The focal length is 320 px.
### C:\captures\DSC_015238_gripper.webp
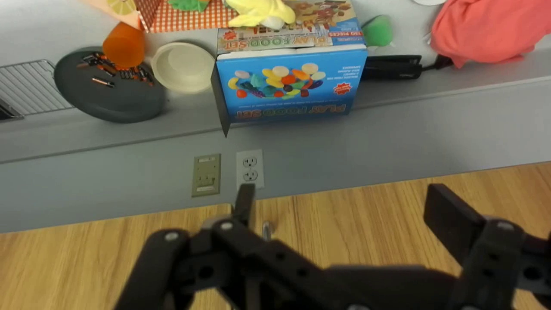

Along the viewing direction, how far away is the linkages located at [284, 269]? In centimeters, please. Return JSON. {"estimate_cm": 8.6}
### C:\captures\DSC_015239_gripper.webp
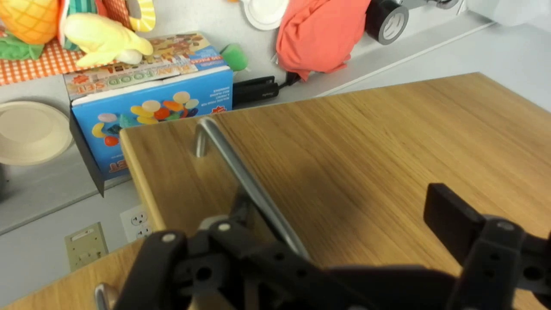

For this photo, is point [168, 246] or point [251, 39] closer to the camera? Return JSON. {"estimate": "point [168, 246]"}
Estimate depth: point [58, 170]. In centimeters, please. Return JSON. {"estimate_cm": 73.4}
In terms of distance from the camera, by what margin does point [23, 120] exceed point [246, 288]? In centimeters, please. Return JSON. {"estimate_cm": 52.1}
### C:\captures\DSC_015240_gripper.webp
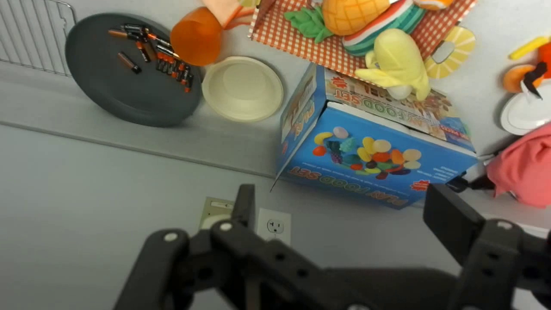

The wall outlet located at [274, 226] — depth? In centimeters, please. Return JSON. {"estimate_cm": 62.5}
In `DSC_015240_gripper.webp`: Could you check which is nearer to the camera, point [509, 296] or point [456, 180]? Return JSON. {"estimate": "point [509, 296]"}
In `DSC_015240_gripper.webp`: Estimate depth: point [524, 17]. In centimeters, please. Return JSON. {"estimate_cm": 50.1}
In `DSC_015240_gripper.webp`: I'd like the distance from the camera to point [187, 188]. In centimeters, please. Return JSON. {"estimate_cm": 63.3}
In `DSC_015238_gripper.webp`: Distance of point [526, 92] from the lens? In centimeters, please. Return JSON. {"estimate_cm": 77.5}
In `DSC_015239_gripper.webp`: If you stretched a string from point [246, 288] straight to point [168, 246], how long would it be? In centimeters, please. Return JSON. {"estimate_cm": 2.9}
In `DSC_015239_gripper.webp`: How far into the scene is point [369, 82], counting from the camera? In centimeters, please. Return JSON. {"estimate_cm": 98.2}
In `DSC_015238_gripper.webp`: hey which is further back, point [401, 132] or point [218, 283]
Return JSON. {"estimate": "point [401, 132]"}
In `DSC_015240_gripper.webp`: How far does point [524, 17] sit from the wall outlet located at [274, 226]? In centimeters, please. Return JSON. {"estimate_cm": 54.9}
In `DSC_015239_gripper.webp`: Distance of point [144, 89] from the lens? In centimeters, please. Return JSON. {"estimate_cm": 53.0}
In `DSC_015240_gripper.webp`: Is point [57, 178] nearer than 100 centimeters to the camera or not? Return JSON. {"estimate": true}
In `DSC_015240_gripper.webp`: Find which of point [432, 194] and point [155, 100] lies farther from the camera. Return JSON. {"estimate": "point [155, 100]"}
